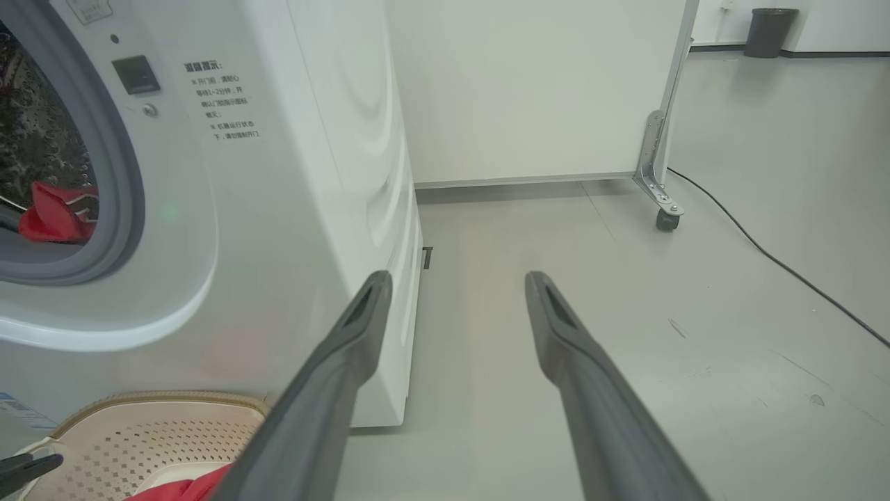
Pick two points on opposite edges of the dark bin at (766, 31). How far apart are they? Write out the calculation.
True span ≈ 21.0 cm
Opposite edges: (749, 28), (786, 35)
Span in pixels = √((786 - 749)² + (35 - 28)²) = 38 px
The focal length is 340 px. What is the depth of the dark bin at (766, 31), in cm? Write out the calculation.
Depth = focal length × true span / span in pixels = 340 × 21.0 / 38 = 187.9 cm
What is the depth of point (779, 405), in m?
0.430
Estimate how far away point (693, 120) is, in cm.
125.5
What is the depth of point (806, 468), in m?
0.366
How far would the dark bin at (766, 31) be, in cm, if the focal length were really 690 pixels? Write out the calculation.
Depth = focal length × true span / span in pixels = 690 × 21.0 / 38 = 381.3 cm
